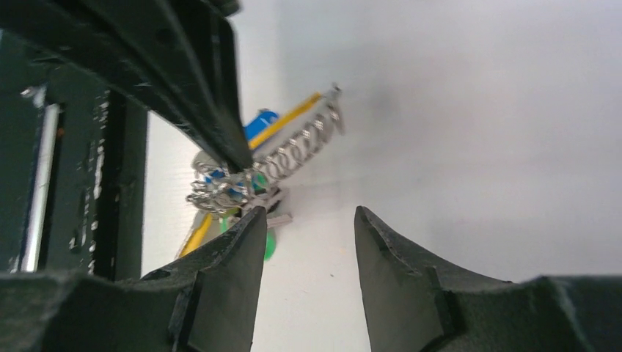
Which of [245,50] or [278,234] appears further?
[245,50]

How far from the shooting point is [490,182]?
0.823ft

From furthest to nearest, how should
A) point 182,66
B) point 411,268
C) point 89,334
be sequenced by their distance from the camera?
point 182,66 > point 411,268 > point 89,334

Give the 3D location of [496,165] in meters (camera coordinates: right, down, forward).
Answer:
(0.148, -0.009, 0.254)

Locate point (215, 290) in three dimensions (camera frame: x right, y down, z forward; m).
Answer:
(-0.022, 0.025, 0.069)

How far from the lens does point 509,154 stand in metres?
0.256

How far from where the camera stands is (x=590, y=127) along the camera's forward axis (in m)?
0.257

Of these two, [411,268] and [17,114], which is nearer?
[411,268]

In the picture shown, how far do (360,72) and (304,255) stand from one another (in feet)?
0.548

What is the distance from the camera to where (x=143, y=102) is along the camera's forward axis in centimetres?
13.3

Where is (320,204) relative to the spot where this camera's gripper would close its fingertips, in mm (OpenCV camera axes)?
(8, 6, 106)

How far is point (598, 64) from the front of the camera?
271mm

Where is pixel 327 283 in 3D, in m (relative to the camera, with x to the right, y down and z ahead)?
(0.010, 0.082, 0.240)

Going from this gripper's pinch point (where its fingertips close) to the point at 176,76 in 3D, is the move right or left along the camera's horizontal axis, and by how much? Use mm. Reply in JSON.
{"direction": "left", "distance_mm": 54}

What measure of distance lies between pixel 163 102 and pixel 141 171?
0.583 ft

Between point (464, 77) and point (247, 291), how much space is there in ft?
0.865

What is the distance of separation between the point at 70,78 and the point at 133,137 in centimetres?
8.6

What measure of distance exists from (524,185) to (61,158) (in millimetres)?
396

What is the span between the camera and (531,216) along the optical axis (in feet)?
0.794

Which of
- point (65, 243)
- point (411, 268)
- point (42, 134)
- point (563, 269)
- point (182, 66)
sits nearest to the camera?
point (411, 268)

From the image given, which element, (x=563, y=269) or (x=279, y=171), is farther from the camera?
(x=563, y=269)

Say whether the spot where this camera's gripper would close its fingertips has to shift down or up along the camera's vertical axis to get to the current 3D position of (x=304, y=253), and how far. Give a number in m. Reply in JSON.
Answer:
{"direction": "down", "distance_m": 0.043}

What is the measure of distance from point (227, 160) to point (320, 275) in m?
0.124

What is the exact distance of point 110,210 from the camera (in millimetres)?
273

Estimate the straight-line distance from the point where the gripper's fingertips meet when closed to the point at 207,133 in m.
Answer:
0.062

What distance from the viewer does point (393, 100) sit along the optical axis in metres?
0.275

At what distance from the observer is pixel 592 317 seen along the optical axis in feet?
0.102
